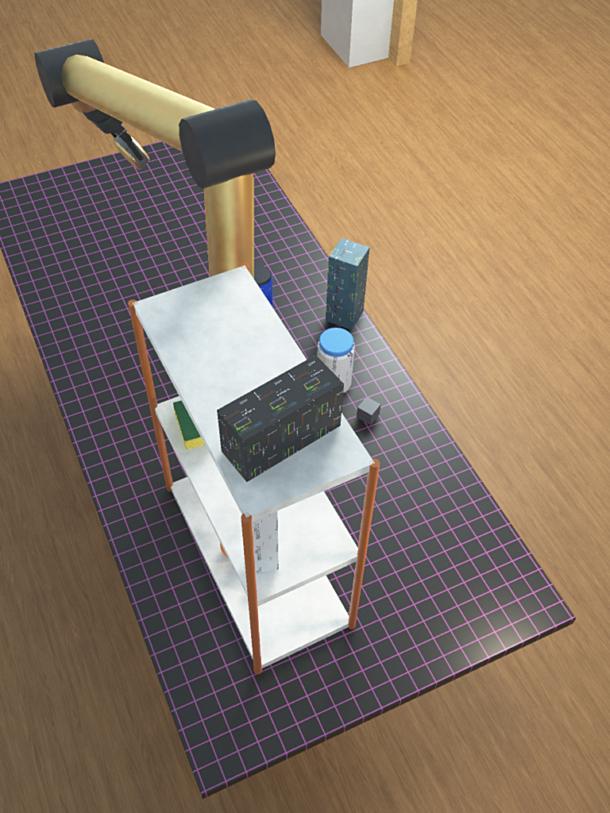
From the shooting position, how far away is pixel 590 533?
2.502 metres

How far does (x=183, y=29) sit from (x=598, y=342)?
8.108 ft

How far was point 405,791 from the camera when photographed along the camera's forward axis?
2.074 meters

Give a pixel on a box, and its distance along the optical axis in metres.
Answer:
[280,417], 1.130 metres

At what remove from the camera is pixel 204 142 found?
1259 mm

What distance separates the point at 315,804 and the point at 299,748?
2.110ft

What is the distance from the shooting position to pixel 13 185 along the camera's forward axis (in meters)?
2.404

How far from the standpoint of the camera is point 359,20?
3748 mm

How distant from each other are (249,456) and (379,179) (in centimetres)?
252.5

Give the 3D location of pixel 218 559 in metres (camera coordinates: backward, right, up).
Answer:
(-1.707, -0.168, -0.298)

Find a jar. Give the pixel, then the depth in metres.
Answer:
[337,353], 1.863 metres

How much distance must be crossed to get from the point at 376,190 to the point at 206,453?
7.010 feet

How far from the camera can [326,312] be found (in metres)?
2.092

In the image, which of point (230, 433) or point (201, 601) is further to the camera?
point (201, 601)

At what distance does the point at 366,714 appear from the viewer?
1.548m

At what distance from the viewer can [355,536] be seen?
5.783 ft

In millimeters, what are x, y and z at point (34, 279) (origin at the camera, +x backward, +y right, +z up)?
(-2186, -676, 316)

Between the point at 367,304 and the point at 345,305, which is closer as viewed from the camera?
the point at 345,305

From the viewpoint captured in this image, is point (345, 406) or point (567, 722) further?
point (567, 722)
